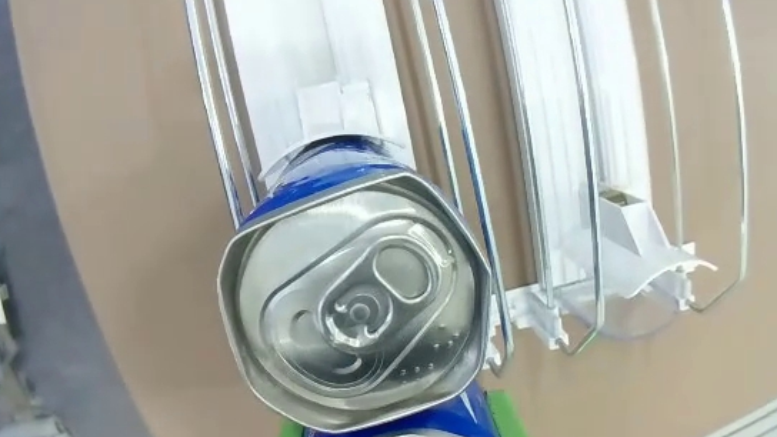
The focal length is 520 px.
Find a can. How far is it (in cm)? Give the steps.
Pixel: (354, 283)
Edge pixels: (270, 406), (442, 196)
Apparent span = √((442 − 270)² + (406 − 196)²) = 271 px
Real span ≈ 5.1 cm
Depth = focal length × real span / apparent span = 520 × 5.1 / 271 = 9.8 cm
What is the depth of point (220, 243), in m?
0.229
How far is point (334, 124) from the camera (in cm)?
21.0
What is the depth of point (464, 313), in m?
0.097
